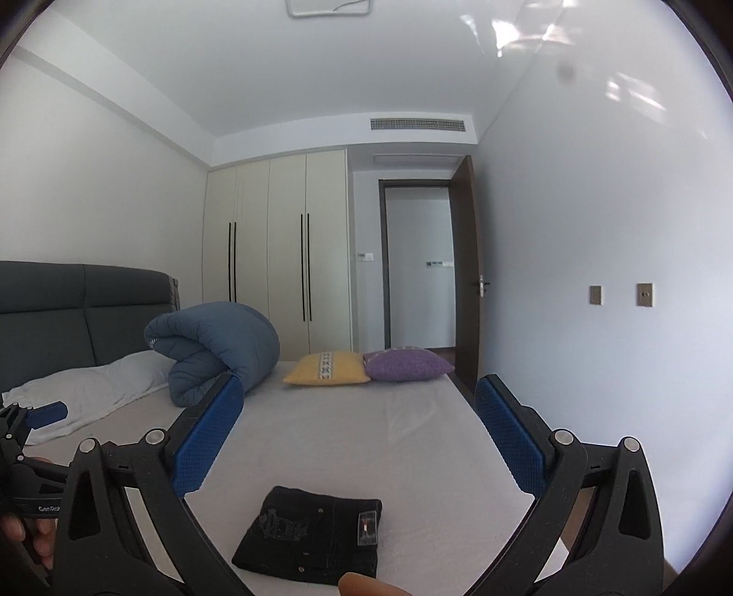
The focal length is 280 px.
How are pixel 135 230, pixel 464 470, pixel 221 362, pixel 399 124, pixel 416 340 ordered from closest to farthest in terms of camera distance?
pixel 464 470, pixel 221 362, pixel 135 230, pixel 399 124, pixel 416 340

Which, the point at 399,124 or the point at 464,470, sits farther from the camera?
the point at 399,124

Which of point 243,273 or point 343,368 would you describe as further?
point 243,273

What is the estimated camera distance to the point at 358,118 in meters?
2.817

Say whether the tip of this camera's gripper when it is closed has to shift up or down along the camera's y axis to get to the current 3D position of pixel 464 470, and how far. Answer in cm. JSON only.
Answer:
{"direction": "down", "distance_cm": 46.2}

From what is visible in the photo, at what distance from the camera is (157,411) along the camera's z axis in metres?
1.069

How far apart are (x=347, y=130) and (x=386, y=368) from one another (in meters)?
2.730

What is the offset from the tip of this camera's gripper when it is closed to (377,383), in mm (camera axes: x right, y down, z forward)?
(83, 418, 1405)

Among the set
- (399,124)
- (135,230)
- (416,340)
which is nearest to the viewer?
(135,230)

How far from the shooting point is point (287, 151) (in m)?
2.884

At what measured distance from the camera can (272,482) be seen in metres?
0.687

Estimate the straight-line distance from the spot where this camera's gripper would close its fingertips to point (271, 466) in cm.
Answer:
87.7

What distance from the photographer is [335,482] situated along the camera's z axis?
69.9 centimetres

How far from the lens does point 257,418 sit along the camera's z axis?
1135 millimetres

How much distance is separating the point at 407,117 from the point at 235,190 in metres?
2.232

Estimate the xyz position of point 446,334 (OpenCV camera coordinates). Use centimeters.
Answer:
(118.3, 44.7, 379.4)

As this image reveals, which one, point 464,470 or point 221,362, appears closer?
point 464,470

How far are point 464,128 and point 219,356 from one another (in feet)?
11.037

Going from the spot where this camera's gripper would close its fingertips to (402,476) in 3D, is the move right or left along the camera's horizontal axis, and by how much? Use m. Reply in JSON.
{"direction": "right", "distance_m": 0.115}

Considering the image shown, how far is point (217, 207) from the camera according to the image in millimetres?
3006

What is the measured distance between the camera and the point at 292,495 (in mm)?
613

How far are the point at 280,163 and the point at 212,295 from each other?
1775 millimetres

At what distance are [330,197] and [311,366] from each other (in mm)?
1987

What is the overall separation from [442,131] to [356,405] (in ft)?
10.003

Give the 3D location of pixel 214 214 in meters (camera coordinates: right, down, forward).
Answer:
(-1.830, -1.089, 3.016)

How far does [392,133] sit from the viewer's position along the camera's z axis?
9.192ft

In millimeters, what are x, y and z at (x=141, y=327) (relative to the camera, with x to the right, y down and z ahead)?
(-1828, 205, 1801)
